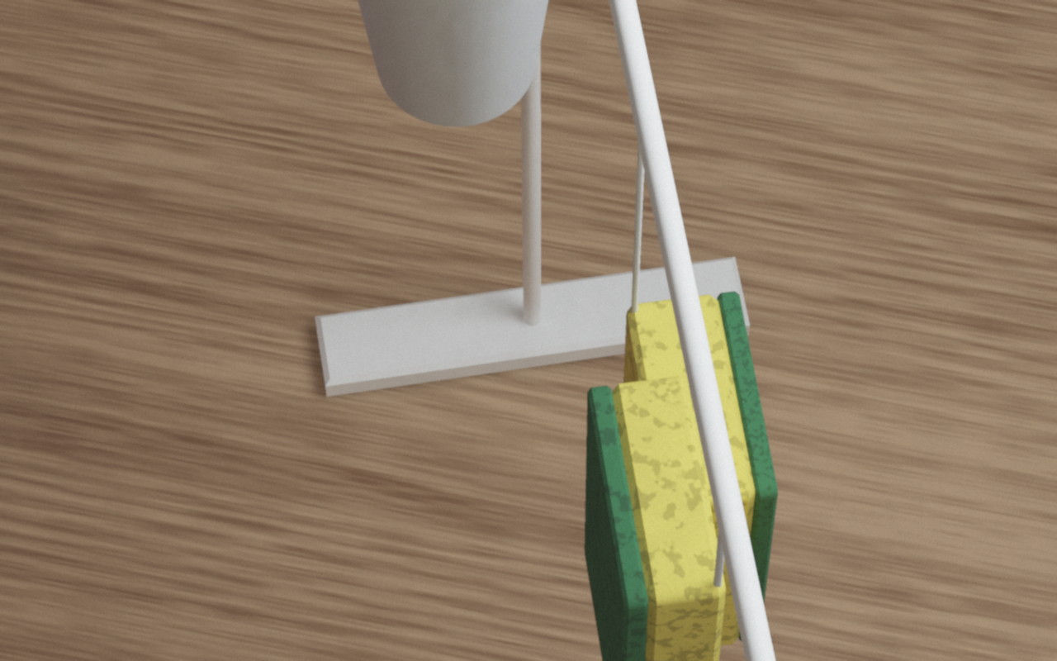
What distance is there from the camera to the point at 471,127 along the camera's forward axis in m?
1.421

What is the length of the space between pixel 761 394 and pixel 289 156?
0.208 m

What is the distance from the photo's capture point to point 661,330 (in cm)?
99.4

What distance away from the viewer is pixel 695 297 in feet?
2.872

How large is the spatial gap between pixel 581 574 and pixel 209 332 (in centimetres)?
17.2

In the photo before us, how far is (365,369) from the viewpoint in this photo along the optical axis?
1356mm

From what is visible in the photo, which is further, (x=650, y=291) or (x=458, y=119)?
(x=650, y=291)

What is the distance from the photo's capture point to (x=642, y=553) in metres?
0.900

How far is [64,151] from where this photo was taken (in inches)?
55.76

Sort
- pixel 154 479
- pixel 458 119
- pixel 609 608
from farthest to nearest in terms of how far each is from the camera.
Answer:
1. pixel 154 479
2. pixel 458 119
3. pixel 609 608

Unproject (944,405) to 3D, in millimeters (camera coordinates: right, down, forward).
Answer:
(155, 28, 1361)

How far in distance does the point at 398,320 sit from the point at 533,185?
0.113m

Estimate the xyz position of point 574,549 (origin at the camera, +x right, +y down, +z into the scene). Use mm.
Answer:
(17, 80, 1333)

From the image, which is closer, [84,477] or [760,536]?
[760,536]

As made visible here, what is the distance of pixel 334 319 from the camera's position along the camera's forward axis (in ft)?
4.482

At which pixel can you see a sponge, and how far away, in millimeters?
(650,526), 902 millimeters

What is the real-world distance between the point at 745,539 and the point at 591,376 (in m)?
0.525

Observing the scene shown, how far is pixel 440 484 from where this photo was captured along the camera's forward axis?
52.99 inches
